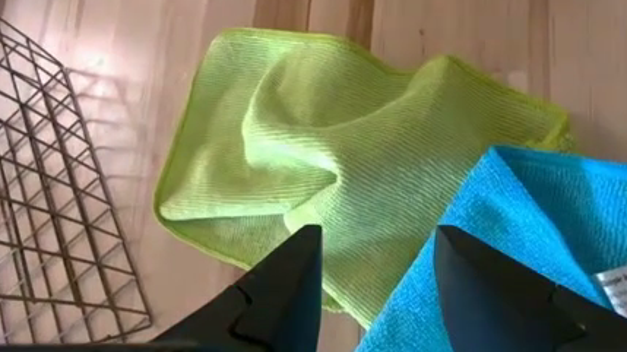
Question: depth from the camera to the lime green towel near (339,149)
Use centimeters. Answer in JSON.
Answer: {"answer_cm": 24.2}

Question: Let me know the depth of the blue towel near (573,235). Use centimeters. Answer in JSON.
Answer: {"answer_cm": 17.5}

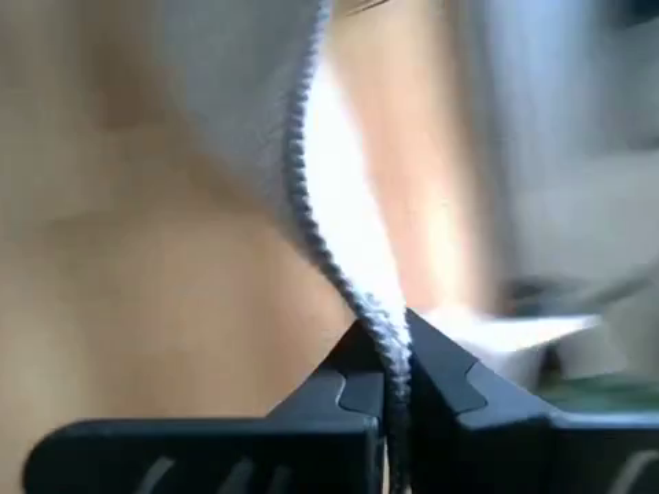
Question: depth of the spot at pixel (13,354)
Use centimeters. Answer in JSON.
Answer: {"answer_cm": 26.7}

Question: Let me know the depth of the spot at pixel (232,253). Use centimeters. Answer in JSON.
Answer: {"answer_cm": 34.4}

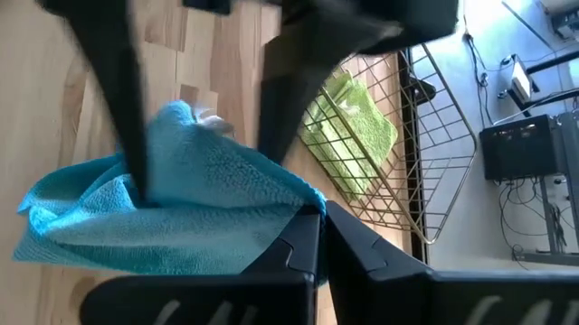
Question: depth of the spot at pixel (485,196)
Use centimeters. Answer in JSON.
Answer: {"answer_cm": 250.7}

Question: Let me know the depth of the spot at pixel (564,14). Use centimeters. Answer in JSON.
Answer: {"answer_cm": 437.8}

